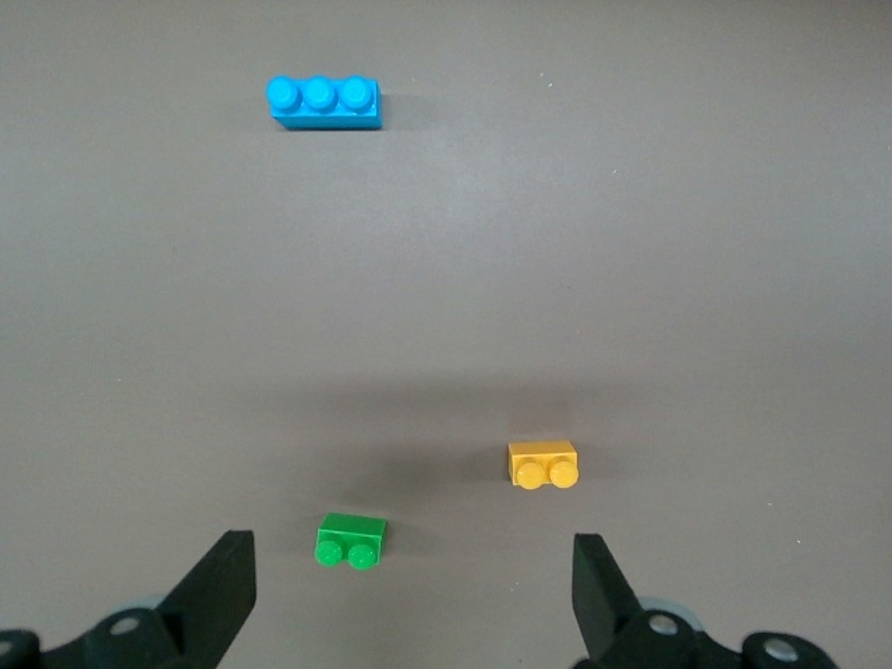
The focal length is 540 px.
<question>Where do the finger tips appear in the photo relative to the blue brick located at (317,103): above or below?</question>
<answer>below</answer>
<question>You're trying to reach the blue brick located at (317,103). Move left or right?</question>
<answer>left</answer>
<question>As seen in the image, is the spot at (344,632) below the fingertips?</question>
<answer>yes</answer>
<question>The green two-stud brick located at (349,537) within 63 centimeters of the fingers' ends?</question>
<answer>yes</answer>
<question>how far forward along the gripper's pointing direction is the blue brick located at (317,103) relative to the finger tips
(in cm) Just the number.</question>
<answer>32.4</answer>
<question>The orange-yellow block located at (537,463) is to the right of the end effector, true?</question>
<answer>yes</answer>
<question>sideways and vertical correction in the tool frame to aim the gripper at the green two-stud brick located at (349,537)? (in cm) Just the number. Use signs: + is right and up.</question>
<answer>[-8.9, -16.1]</answer>
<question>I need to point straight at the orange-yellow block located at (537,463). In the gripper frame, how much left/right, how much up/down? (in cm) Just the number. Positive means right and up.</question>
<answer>[9.2, -8.4]</answer>
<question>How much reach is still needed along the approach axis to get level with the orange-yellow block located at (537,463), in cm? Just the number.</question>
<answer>34.2</answer>
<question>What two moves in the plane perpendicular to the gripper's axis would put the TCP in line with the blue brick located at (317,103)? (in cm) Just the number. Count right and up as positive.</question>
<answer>[-10.6, 24.0]</answer>
